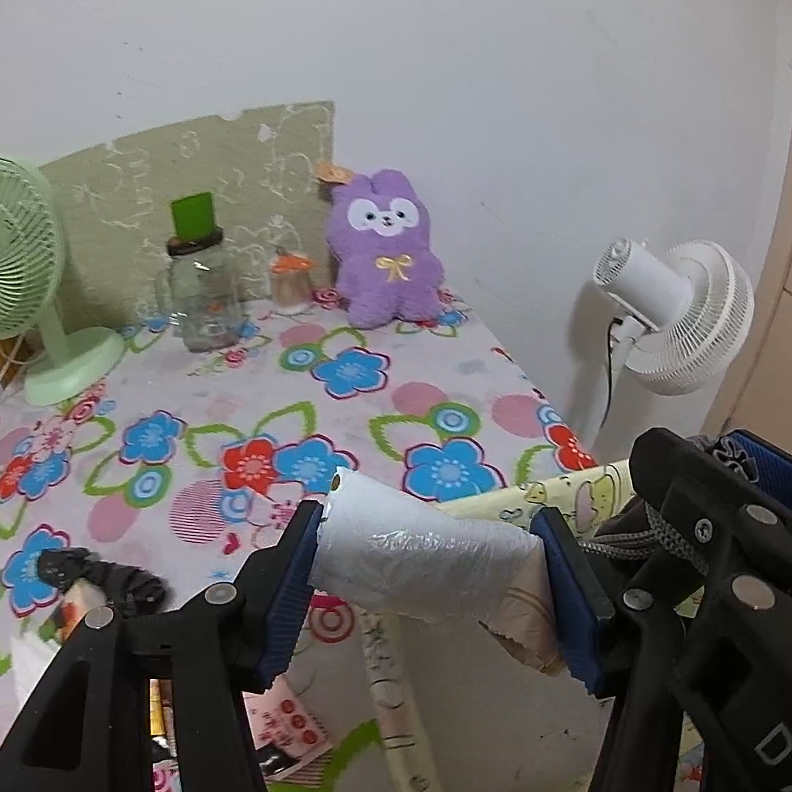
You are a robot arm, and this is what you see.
- To start with the leftmost of the two items in the image, which should the arm pick up, the white plastic-wrapped roll or the green lid?
- The green lid.
- A rangefinder aimed at the white plastic-wrapped roll accidentally measured the purple plush rabbit instead. Is the resulting reading for the white plastic-wrapped roll too low or too high?
- Too high.
- Someone meant to say 'the right one' of the white plastic-wrapped roll and the green lid, as the camera sees them, but said 'the left one' by mistake. Which did they intend, the green lid or the white plastic-wrapped roll?
- The white plastic-wrapped roll.
- Which would be less likely to stick out past the edges of a small coaster if placed on it, the white plastic-wrapped roll or the purple plush rabbit?
- The white plastic-wrapped roll.
- Cutting away the image from the bottom up, is the green lid gone before the white plastic-wrapped roll?
- No.
- If someone viewed this photo upside down, would the white plastic-wrapped roll look lower than the purple plush rabbit to them?
- No.
